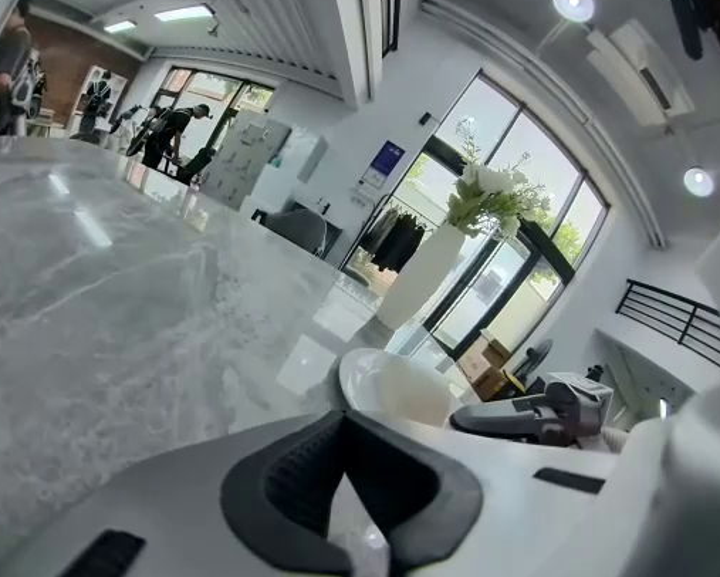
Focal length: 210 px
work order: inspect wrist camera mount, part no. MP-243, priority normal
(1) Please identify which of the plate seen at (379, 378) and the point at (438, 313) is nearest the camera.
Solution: plate seen at (379, 378)
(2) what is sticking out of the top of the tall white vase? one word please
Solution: flowers
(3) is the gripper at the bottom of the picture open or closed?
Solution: partly open
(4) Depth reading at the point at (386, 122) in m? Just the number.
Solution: 2.67
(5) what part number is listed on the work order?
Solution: MP-243
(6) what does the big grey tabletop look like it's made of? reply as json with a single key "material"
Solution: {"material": "marble"}
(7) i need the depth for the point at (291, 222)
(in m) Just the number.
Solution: 1.49
